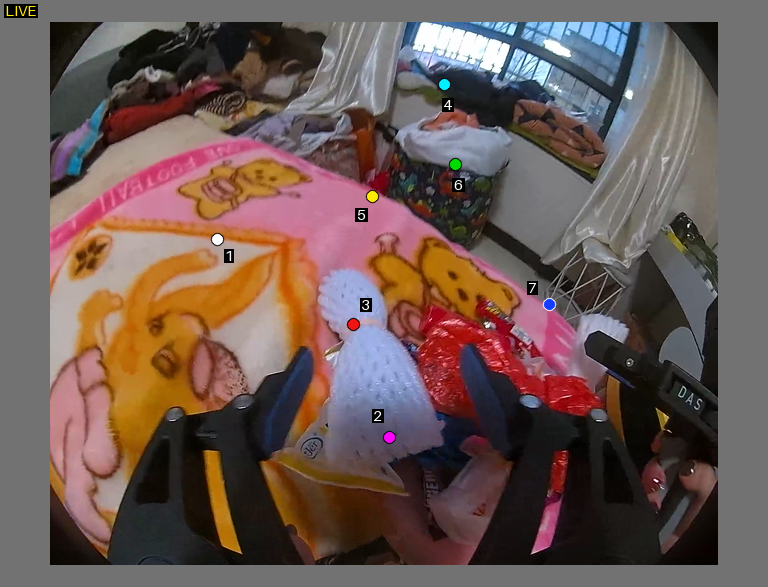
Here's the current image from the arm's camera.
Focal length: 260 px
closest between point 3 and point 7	point 3
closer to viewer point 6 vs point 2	point 2
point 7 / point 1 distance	56.5 inches
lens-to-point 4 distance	44.5 inches
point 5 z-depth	15.0 inches
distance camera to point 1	9.8 inches
